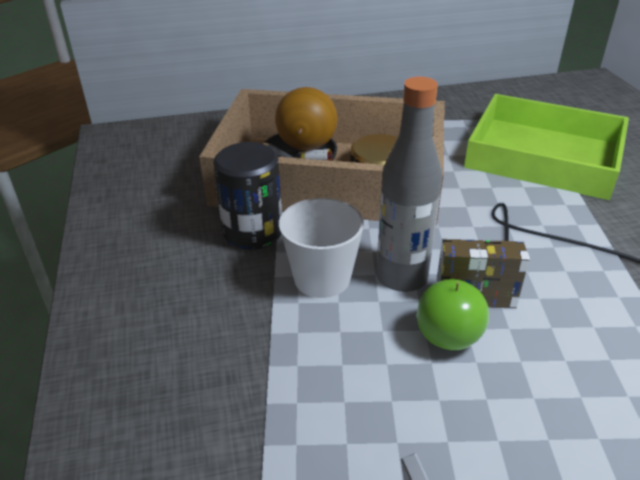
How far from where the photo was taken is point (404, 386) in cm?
57.7

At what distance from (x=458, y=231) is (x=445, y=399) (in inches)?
10.20

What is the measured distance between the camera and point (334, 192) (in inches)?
30.09

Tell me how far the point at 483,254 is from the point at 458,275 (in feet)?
0.11

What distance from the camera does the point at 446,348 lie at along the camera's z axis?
1.947 feet

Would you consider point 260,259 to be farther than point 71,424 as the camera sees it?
Yes

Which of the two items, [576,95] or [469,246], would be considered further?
[576,95]

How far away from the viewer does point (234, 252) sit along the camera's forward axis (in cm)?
73.7

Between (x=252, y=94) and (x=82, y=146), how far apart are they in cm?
27.7

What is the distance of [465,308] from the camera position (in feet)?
1.88

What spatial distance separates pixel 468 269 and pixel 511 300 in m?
0.07

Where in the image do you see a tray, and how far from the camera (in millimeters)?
(552, 139), 935 millimeters

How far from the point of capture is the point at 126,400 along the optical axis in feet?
1.87

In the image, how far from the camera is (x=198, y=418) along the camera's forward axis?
553mm

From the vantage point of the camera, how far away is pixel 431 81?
1.840 ft

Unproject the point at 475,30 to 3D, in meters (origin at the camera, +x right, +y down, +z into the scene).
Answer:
(0.314, -0.423, 1.240)

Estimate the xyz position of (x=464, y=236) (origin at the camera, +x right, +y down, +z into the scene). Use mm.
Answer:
(178, -4, 754)

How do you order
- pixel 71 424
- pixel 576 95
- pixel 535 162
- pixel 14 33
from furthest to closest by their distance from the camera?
pixel 14 33 → pixel 576 95 → pixel 535 162 → pixel 71 424
